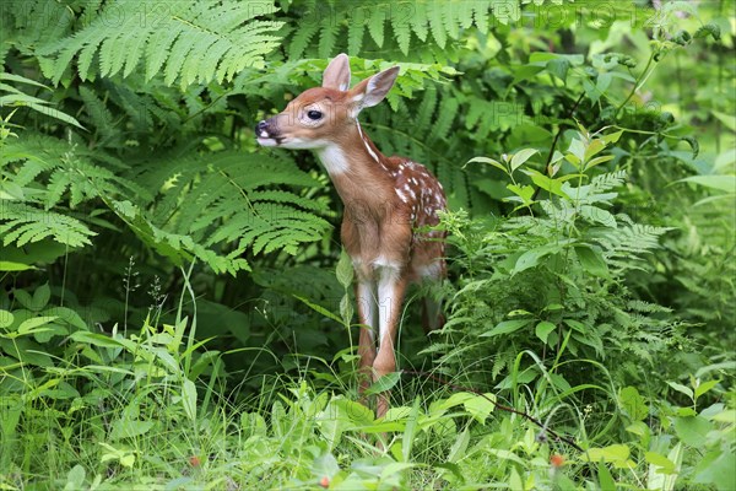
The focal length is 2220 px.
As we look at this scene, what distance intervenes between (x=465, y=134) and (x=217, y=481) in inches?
185

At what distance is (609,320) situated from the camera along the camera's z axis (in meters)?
8.93

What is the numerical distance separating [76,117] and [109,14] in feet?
3.17

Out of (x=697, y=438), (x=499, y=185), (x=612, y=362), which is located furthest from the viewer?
(x=499, y=185)

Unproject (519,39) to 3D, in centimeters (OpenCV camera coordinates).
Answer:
(101, -137, 1478)

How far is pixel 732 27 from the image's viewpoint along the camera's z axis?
46.9 ft

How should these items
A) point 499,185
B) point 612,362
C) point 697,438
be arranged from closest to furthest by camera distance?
point 697,438
point 612,362
point 499,185

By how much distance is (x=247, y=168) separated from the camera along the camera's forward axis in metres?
9.77

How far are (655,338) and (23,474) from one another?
105 inches

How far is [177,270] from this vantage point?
11359mm

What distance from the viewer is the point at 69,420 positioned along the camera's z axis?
25.9ft

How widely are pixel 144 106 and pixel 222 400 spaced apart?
1.59 m

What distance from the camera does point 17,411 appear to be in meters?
7.57

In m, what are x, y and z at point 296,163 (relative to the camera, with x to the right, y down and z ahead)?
(-0.35, -0.40, 10.80)

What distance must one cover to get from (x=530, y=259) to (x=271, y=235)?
4.07 feet

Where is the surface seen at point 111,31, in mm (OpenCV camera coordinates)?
(-1051, -876, 9102)

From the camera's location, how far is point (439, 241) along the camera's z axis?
9.09 metres

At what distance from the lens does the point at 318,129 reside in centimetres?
837

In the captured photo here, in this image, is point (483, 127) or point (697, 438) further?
point (483, 127)

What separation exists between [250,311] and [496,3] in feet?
7.49

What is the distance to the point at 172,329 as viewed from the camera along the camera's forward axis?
800cm

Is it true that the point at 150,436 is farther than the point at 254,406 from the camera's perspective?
No

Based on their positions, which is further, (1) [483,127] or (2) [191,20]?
(1) [483,127]
